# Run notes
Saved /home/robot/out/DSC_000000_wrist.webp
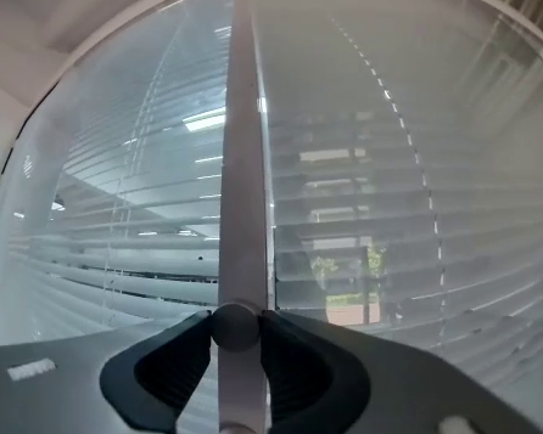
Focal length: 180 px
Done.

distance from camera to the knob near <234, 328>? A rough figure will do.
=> about 10 centimeters
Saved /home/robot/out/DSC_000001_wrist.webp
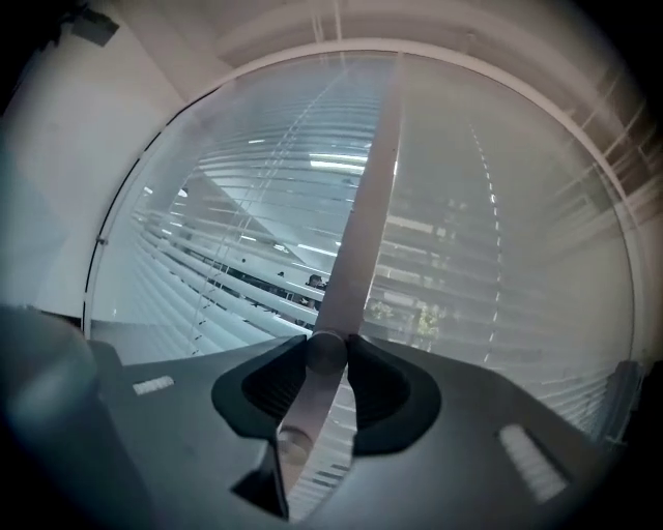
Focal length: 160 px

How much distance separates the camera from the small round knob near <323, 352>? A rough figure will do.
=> about 10 centimeters
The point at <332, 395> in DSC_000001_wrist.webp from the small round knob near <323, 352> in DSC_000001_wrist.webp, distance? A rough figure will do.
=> about 4 centimeters
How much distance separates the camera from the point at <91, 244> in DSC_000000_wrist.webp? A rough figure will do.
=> about 18 centimeters
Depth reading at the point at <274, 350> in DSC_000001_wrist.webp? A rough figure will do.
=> about 8 centimeters
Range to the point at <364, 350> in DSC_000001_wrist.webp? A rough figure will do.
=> about 8 centimeters
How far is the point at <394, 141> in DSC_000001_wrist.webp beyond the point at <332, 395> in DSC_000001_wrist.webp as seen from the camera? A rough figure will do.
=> about 4 centimeters
